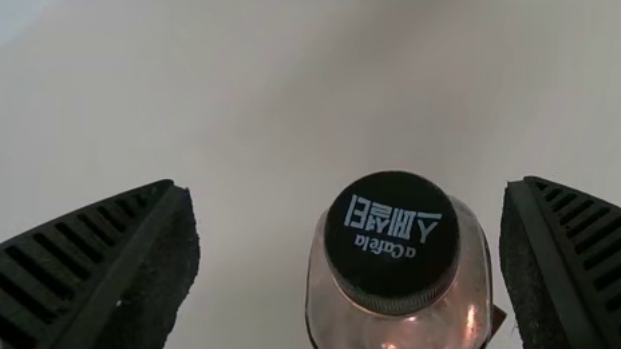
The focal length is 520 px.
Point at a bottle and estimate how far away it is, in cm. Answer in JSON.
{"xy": [400, 308], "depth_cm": 14.5}
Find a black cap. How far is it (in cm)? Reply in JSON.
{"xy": [391, 227], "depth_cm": 14.7}
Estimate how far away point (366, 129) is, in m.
0.358
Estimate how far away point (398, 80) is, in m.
0.375
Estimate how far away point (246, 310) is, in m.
0.303
